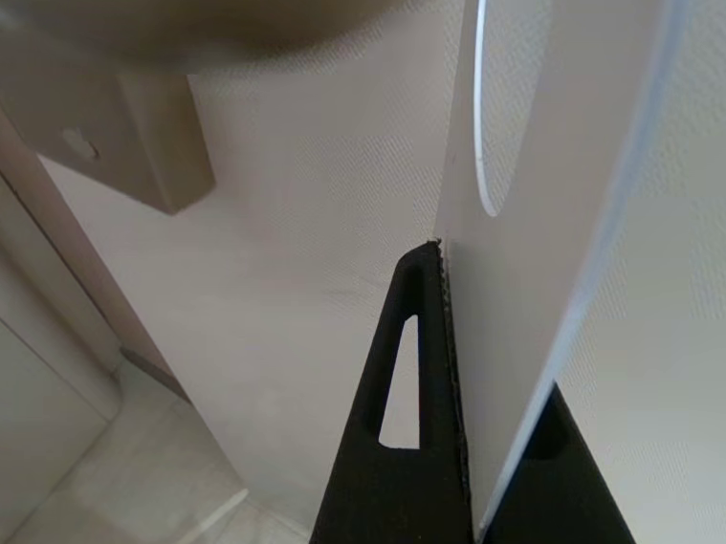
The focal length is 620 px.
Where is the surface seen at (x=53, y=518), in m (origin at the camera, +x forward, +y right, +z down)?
(0.993, -0.496, 0.396)

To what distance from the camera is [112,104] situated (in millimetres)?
202

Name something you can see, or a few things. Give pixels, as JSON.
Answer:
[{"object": "sign", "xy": [536, 240]}]

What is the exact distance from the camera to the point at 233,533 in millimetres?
953

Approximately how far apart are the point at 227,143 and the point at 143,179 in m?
0.032

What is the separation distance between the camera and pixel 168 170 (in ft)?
0.726

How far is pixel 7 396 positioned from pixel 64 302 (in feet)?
0.452

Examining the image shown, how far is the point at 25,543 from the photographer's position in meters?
0.981

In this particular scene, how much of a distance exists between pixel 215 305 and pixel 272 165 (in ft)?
0.498

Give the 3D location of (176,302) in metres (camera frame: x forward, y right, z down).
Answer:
(0.383, -0.113, 0.019)

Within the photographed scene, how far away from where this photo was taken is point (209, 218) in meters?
0.276

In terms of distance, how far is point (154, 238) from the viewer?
32.5 centimetres

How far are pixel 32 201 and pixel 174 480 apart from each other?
51.0 cm

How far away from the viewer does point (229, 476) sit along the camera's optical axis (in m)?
0.988

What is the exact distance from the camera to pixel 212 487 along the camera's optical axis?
3.225 feet
